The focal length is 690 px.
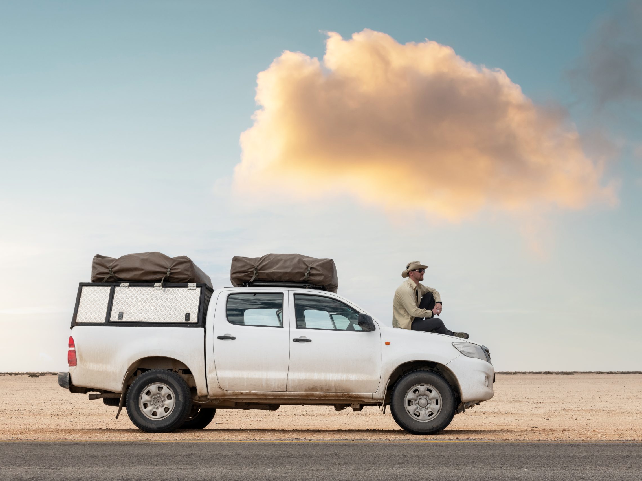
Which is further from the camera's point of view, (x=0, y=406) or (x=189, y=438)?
(x=0, y=406)

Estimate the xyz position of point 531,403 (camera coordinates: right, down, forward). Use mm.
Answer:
(8327, 6454, 27278)

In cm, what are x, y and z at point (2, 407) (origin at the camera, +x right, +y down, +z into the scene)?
(-1122, 589, 2425)

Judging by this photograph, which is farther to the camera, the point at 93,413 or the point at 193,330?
the point at 93,413

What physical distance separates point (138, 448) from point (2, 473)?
1883 mm

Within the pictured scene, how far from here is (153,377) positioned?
1017 centimetres

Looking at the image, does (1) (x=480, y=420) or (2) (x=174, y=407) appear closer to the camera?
(2) (x=174, y=407)

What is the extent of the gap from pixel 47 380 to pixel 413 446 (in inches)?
2149

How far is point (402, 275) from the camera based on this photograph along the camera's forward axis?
36.6 ft

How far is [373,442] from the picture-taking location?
870 centimetres

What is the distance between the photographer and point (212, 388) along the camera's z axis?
10.1 metres

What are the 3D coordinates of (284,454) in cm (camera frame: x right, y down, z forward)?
(-40, 237, 763)

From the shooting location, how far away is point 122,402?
10.2 metres

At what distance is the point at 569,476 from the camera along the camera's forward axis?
634cm

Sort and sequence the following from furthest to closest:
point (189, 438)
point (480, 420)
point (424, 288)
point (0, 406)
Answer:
point (0, 406) > point (480, 420) > point (424, 288) > point (189, 438)

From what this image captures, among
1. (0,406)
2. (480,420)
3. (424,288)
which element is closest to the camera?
(424,288)

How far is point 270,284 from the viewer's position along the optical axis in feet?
34.2

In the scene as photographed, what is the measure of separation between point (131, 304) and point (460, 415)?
13241 millimetres

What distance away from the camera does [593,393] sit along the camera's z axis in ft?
111

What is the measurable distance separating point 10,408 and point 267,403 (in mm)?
17100

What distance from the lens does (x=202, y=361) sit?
10.1 metres

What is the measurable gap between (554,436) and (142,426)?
19.7 feet

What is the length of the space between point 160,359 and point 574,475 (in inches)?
246
